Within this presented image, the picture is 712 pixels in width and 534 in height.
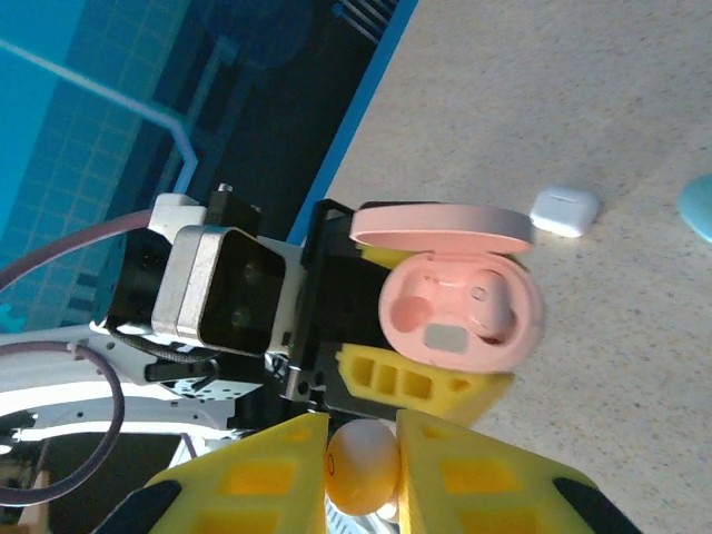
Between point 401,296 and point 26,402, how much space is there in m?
0.326

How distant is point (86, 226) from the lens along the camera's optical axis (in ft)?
2.173

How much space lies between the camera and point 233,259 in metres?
0.150

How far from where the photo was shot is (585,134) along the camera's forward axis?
1.417ft

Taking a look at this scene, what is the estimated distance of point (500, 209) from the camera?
117 mm

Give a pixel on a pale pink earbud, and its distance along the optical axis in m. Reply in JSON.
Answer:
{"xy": [362, 465], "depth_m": 0.084}

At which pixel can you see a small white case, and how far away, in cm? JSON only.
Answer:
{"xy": [565, 211], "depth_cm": 40.4}

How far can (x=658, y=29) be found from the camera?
0.406 meters

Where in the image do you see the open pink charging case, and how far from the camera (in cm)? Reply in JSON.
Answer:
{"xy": [462, 312], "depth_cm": 14.7}

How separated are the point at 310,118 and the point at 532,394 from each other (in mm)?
597

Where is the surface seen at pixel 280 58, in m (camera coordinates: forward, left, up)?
(0.716, 0.127, 0.352)

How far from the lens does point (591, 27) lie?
1.507ft

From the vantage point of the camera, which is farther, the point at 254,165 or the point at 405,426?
the point at 254,165

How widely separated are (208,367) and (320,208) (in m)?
0.102

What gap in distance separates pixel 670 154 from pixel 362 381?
0.363 m

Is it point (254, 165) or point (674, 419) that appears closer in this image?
point (674, 419)

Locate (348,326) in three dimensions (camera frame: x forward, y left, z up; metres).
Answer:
(0.193, 0.004, -0.024)

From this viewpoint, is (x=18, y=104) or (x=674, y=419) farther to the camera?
(x=18, y=104)

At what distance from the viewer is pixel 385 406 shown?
0.160 meters

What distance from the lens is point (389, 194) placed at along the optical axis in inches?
25.03
